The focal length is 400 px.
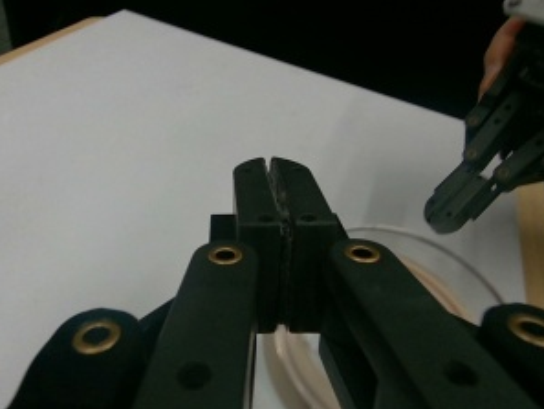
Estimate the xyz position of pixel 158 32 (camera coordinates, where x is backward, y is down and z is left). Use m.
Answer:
(-0.508, -0.227, 0.150)

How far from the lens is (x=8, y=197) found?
0.264 meters

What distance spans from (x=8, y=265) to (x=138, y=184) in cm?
10.6

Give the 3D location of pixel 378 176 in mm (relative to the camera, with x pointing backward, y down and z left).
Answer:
(-371, -25, -96)

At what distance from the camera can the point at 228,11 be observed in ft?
2.503

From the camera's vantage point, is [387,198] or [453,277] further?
[387,198]

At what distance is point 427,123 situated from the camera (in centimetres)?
45.9

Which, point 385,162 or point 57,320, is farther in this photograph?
point 385,162

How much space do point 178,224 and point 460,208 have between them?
18.2 centimetres

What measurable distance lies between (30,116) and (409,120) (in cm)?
38.8

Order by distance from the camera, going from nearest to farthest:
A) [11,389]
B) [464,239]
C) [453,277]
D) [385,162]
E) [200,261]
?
[200,261], [11,389], [453,277], [464,239], [385,162]

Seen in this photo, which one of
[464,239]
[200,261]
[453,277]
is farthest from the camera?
[464,239]

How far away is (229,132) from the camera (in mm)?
374

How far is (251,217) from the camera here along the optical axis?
87 mm

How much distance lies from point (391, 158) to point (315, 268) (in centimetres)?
33.3

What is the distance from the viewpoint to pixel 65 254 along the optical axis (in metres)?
0.244

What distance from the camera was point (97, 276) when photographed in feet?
0.782

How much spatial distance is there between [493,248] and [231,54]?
361mm

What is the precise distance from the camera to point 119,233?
26.4 centimetres

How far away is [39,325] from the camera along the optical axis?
0.686ft

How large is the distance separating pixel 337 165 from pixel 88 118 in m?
0.231

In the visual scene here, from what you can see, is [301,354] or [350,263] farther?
[301,354]

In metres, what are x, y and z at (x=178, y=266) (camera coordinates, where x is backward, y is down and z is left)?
(-0.257, 0.041, 0.061)
